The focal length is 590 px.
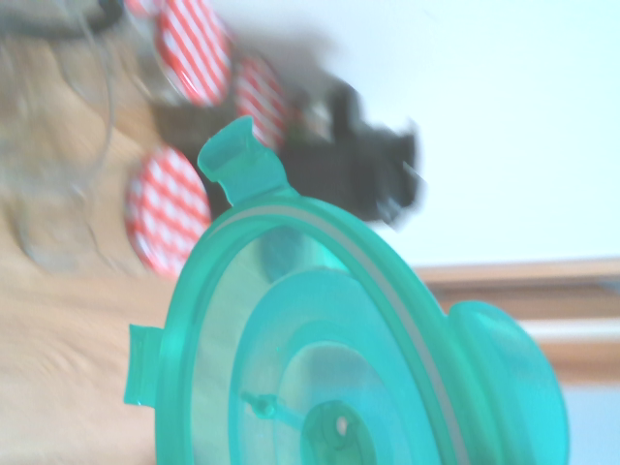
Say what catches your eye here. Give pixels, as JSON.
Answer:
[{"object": "lid", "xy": [320, 359]}]

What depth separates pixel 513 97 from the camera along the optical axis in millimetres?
596

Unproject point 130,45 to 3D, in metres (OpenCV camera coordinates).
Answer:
(-0.117, -0.118, 0.382)

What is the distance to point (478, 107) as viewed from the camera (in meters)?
0.61

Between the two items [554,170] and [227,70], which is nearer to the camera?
[227,70]

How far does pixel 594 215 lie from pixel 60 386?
0.77 meters

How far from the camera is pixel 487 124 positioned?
647 millimetres

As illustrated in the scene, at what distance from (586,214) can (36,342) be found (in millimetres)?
765

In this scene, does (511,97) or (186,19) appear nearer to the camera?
(186,19)

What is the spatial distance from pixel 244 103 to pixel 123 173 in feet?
0.53

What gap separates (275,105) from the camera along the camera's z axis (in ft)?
1.86

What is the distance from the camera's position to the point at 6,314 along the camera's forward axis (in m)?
0.37

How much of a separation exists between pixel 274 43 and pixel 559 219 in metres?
0.57

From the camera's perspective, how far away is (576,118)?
631 millimetres

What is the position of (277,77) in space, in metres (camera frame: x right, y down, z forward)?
(-0.033, -0.146, 0.572)

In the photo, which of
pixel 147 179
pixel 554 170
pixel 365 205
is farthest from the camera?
pixel 554 170

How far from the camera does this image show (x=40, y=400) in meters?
0.39

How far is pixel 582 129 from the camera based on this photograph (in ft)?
2.13
